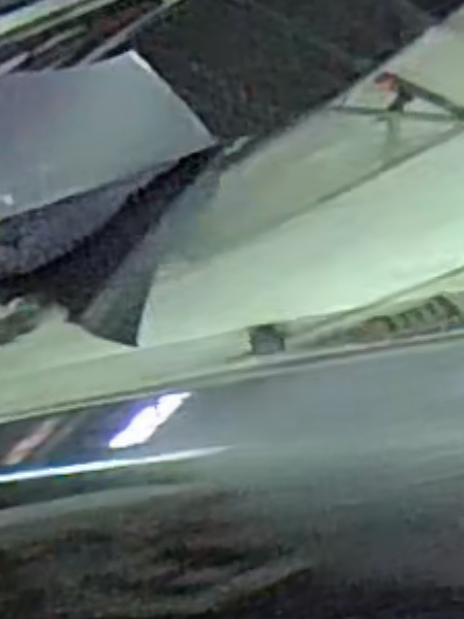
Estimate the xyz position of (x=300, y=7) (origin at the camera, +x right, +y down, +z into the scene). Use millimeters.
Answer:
(150, -636, 2608)

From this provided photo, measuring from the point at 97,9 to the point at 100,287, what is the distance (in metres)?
0.892

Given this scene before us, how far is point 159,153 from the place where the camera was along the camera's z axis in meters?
0.577

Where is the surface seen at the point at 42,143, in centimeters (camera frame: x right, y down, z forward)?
(-8.5, -7.4, 56.2)

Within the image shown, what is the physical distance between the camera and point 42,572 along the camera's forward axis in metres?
1.201

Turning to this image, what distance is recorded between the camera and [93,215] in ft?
1.832

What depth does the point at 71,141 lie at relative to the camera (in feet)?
1.862

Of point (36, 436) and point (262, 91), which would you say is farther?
point (262, 91)

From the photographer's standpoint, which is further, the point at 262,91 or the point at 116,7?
the point at 262,91

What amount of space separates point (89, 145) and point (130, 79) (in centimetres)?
4.6

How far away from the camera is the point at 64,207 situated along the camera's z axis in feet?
1.804

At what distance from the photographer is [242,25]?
2606 millimetres

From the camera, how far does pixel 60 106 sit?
0.574 m

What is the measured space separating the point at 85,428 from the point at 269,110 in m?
1.418

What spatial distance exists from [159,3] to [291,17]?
1237mm

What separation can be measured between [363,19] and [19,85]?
84.85 inches

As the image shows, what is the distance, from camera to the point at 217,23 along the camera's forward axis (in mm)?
2598

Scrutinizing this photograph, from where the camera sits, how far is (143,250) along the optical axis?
22.85 inches

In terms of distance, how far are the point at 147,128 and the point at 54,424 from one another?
2.898 ft

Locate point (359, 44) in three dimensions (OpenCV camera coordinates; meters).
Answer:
(0.284, -0.574, 2.653)
